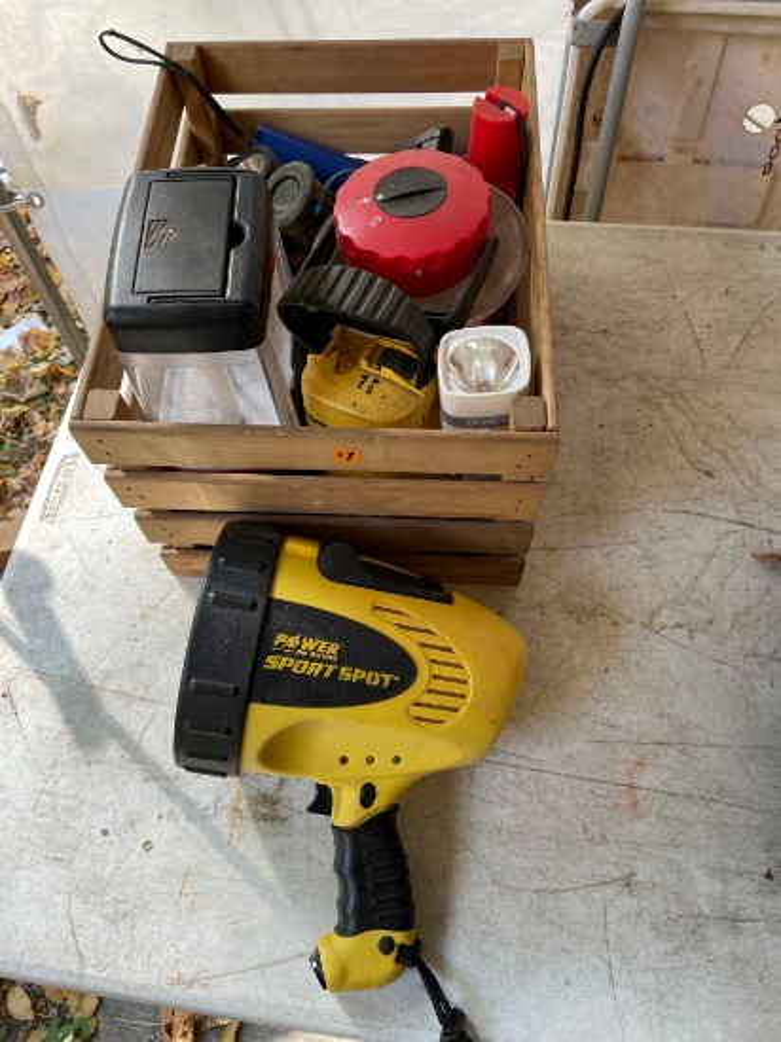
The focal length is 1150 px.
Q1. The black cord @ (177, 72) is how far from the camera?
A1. Roughly 83.2 centimetres from the viewpoint.

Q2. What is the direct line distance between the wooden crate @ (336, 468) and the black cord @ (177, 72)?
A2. Approximately 33.6 centimetres.

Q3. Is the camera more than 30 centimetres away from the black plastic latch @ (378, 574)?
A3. Yes.

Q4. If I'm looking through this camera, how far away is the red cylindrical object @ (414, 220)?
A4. 74.7 centimetres.

